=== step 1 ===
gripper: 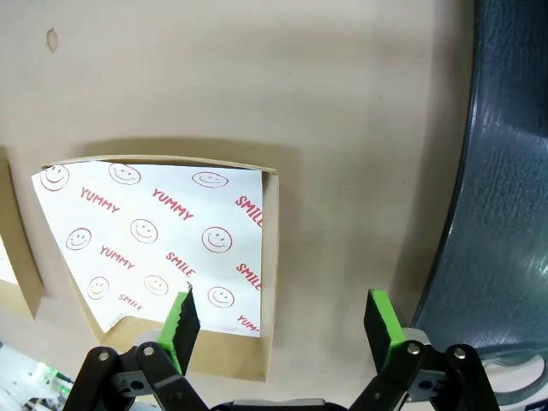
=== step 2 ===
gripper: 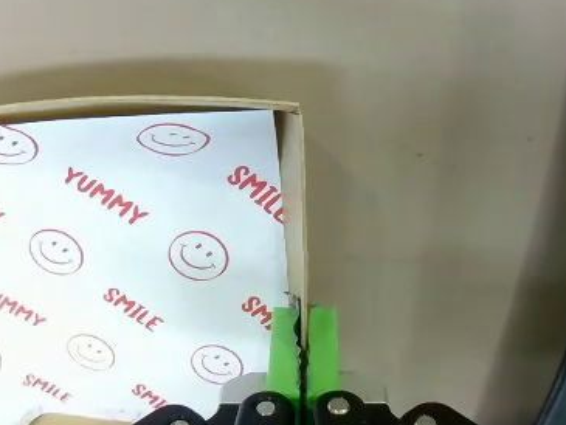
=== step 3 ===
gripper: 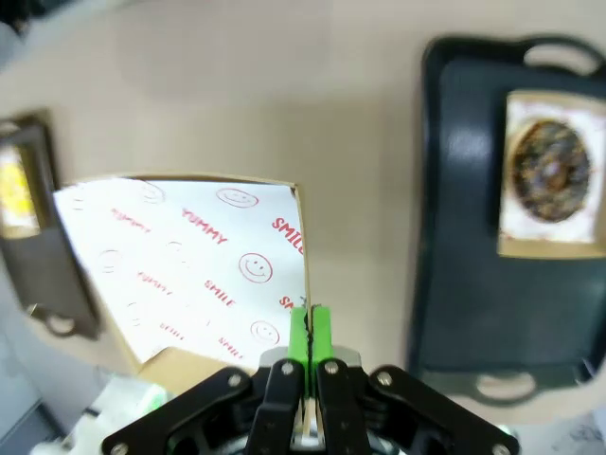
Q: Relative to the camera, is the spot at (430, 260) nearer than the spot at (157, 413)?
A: nope
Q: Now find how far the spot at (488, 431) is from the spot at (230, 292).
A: 0.121 metres
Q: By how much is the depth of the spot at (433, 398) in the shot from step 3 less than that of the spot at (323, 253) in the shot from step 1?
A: 0.087 metres
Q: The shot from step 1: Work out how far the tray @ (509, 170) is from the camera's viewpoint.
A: 0.135 metres
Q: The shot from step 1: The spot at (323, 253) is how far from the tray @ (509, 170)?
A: 0.117 metres
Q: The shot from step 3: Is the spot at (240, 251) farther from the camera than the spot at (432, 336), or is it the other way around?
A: the spot at (432, 336)
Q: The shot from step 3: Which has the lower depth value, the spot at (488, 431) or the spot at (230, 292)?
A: the spot at (488, 431)
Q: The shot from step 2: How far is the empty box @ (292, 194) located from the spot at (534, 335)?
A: 0.097 metres
